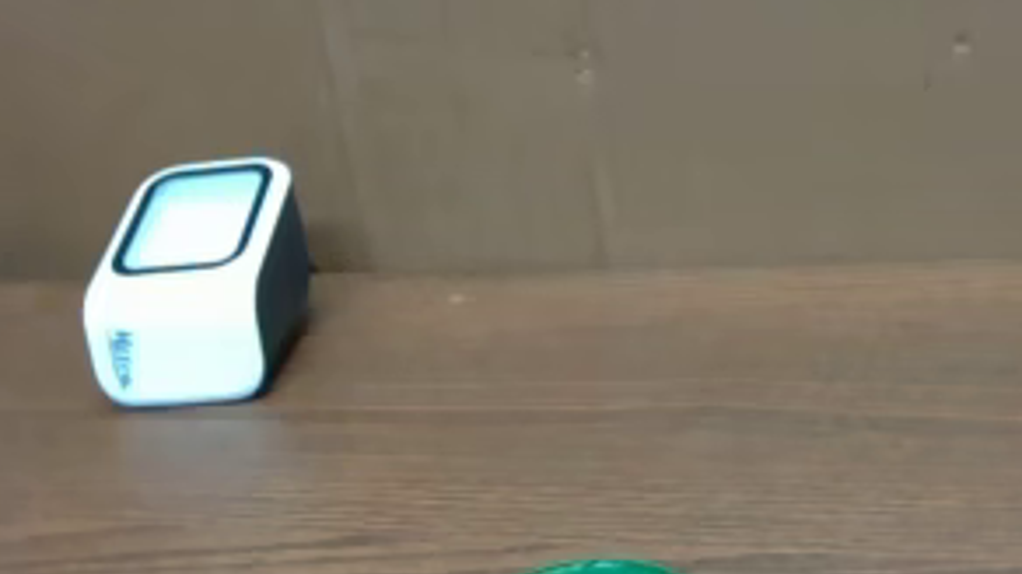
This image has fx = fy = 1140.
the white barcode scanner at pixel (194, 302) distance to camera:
54.9 centimetres
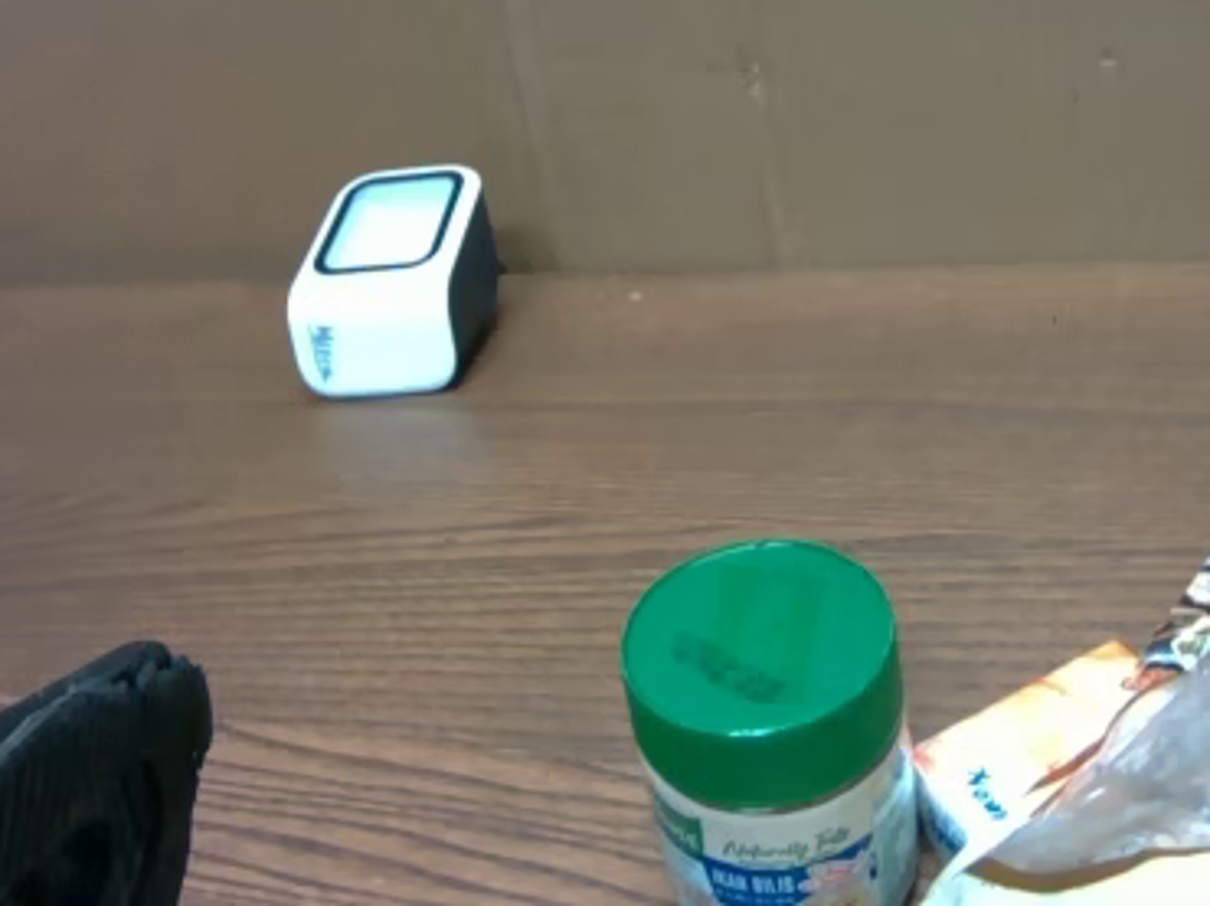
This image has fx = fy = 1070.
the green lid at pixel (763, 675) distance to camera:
24.0 centimetres
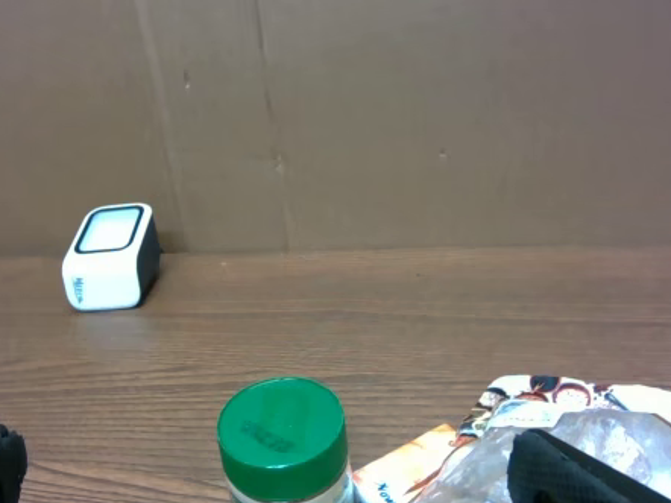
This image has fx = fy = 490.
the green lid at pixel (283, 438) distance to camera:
24.1 centimetres
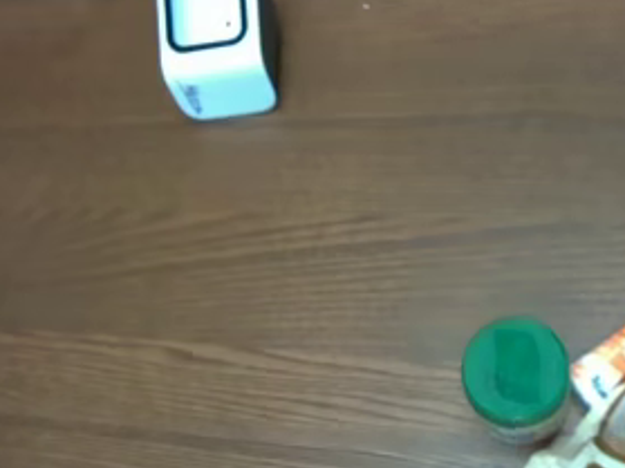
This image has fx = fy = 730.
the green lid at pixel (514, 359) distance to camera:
44.1 centimetres
